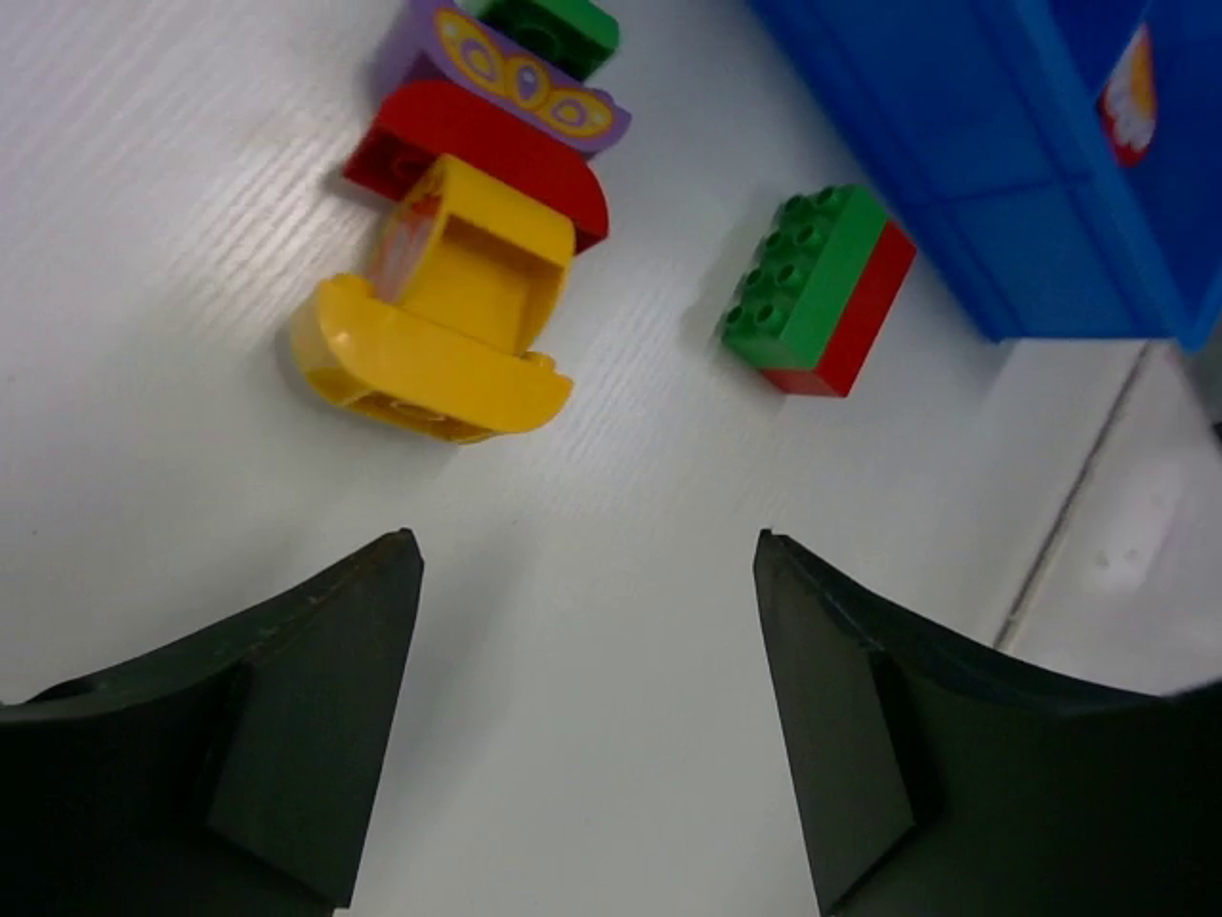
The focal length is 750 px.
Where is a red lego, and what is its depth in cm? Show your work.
Pixel: (842, 362)
Endpoints: (795, 393), (914, 253)
Size in the image = √((914 - 795)² + (393 - 253)²) = 184 px
Real size ≈ 6.6 cm
Depth = focal length × real size / size in the image = 750 × 6.6 / 184 = 26.9 cm
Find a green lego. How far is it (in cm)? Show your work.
Pixel: (795, 291)
Endpoints: (757, 368), (848, 185)
Size in the image = √((848 - 757)² + (368 - 185)²) = 204 px
Real size ≈ 6.9 cm
Depth = focal length × real size / size in the image = 750 × 6.9 / 204 = 25.4 cm
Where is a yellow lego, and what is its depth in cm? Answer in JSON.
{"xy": [417, 344], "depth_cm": 16.6}
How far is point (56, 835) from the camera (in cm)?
5.7
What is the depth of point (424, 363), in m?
0.17
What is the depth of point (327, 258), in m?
0.20
